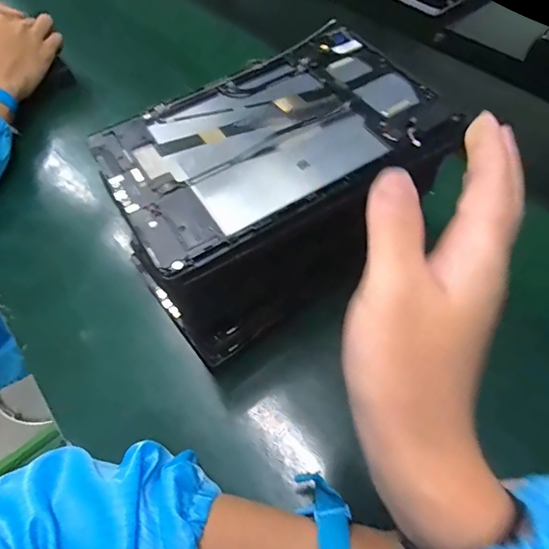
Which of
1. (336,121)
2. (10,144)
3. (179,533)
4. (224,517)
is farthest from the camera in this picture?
(10,144)

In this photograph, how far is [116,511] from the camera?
0.769 feet

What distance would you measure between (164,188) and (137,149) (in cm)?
4.8

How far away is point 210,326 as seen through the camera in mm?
317

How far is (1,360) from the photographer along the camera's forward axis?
82.3 centimetres

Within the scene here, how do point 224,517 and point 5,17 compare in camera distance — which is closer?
point 224,517

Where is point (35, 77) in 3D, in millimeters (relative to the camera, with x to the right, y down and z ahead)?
(-355, -293, 606)

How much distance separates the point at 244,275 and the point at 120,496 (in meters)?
0.152

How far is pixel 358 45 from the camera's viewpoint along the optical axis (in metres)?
0.347

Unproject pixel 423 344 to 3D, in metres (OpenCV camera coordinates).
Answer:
(0.049, 0.023, 0.134)

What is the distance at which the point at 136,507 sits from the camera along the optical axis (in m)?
0.244

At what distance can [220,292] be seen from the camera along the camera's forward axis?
0.280m

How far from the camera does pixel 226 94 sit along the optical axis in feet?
1.075

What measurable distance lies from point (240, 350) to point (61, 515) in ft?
0.551

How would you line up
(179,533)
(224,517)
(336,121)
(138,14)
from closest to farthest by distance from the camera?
(179,533)
(224,517)
(336,121)
(138,14)

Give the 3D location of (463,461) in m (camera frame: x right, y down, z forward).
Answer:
(0.064, 0.063, 0.138)

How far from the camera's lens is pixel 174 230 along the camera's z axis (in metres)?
0.246

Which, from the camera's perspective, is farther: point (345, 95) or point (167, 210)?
point (345, 95)

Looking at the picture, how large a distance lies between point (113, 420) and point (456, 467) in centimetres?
33.0

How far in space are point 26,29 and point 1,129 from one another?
17.5 cm

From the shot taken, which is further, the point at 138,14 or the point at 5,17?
the point at 138,14

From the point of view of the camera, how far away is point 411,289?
13.6 cm

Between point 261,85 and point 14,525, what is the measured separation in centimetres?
33.5
